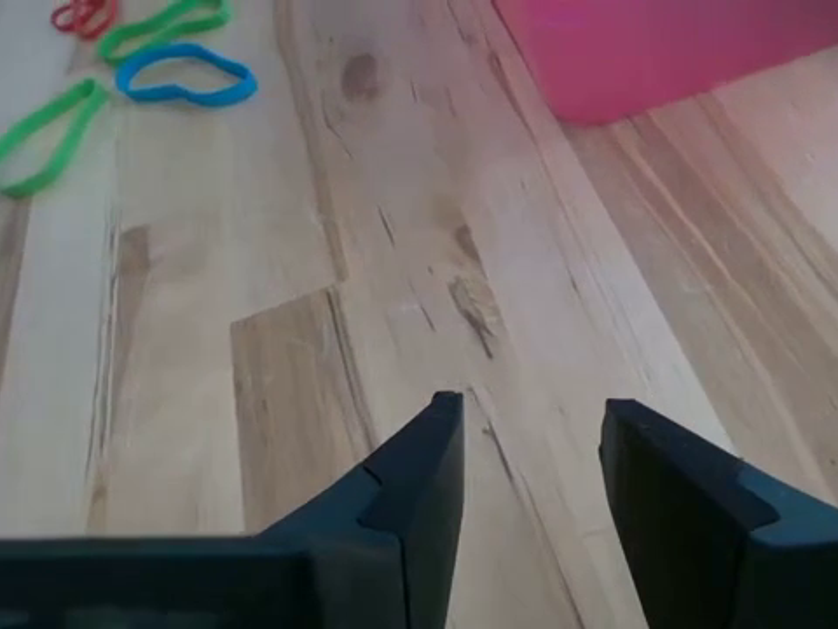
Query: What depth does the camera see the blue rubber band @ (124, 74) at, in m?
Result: About 0.274 metres from the camera.
